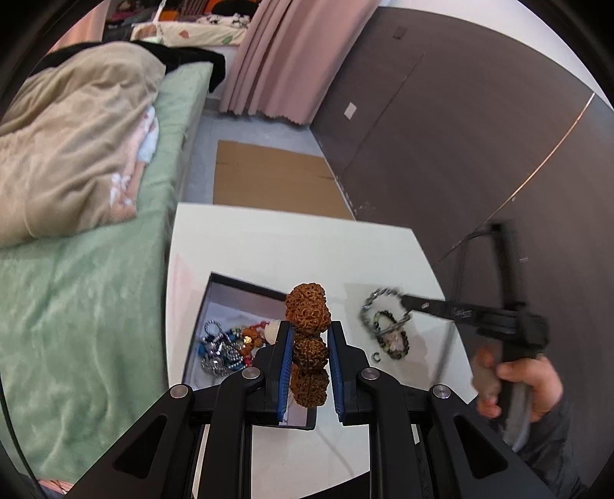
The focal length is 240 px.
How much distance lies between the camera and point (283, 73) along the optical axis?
3.651 ft

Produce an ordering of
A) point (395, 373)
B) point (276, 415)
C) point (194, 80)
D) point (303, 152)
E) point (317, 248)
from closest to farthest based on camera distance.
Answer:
point (276, 415)
point (395, 373)
point (317, 248)
point (194, 80)
point (303, 152)

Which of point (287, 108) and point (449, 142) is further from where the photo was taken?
point (287, 108)

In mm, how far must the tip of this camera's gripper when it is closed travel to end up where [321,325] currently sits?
11

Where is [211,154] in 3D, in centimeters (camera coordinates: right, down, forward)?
(-49.6, -57.4, 103.8)

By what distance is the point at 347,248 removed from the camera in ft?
1.18

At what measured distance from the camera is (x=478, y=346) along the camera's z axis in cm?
57.9

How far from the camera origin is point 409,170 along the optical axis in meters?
0.84

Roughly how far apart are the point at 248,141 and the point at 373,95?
75.7 centimetres

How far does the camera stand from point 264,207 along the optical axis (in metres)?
0.98

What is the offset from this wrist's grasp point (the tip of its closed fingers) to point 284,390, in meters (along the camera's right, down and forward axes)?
(-0.008, 0.007, -0.058)

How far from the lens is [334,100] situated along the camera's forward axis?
51.33 inches

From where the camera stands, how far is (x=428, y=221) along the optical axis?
0.78 meters

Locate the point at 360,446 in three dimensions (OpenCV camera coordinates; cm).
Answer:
(5.7, 19.6, 19.8)

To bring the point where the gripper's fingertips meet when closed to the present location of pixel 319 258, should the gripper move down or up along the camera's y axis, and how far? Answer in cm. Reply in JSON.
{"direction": "up", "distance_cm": 4.6}

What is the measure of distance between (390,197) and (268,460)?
1006mm

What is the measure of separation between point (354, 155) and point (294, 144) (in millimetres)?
445

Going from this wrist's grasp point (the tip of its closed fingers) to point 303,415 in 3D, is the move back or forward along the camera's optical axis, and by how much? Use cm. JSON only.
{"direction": "forward", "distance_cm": 3.3}

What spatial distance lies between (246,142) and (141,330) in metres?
1.31

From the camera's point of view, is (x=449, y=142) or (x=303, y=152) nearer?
(x=449, y=142)

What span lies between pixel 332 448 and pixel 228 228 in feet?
0.94

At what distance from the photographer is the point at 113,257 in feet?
0.67

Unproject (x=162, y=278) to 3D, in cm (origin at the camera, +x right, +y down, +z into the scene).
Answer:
(-16.9, 1.4, 23.5)

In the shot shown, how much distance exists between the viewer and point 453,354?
1.057ft

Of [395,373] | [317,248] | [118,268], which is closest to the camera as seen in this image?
[118,268]

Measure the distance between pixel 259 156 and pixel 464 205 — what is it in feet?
3.37

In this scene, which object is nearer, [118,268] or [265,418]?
[265,418]
